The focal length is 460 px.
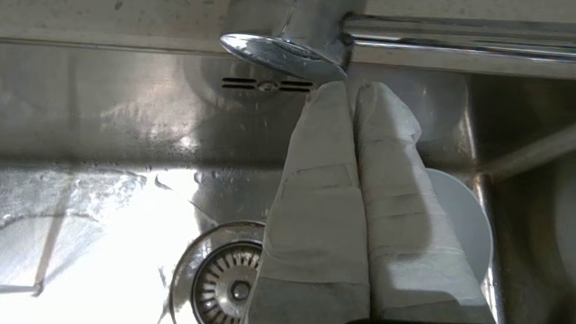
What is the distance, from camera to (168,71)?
0.235 m

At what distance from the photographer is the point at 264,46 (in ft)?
0.467

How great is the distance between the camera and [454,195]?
1.330 ft

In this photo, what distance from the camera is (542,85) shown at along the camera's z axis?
25.9 centimetres

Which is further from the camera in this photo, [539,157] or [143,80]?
[539,157]

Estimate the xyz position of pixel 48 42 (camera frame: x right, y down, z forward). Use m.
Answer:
(-0.108, -0.054, 0.204)

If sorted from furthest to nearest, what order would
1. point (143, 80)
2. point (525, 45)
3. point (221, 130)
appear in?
point (221, 130) → point (143, 80) → point (525, 45)

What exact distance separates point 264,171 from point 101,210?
141mm

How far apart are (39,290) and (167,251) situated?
10.1cm

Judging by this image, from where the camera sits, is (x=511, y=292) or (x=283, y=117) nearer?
(x=283, y=117)

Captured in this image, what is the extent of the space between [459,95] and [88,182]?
302 mm

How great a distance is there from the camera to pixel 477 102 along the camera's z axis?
0.927ft

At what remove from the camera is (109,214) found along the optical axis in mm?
388

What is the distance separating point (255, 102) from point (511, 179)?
0.271 metres

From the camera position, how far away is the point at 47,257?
0.376 m

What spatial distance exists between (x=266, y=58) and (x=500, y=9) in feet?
0.511

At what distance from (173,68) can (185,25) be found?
1.12 inches

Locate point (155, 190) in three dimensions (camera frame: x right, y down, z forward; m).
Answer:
(-0.114, 0.024, 0.398)

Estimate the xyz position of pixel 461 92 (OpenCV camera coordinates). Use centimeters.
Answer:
(10.4, -4.2, 26.7)

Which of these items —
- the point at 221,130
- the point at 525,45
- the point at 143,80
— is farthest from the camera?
the point at 221,130

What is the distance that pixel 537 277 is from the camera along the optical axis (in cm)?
39.3

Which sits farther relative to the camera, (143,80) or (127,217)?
(127,217)

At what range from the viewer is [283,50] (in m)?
0.141
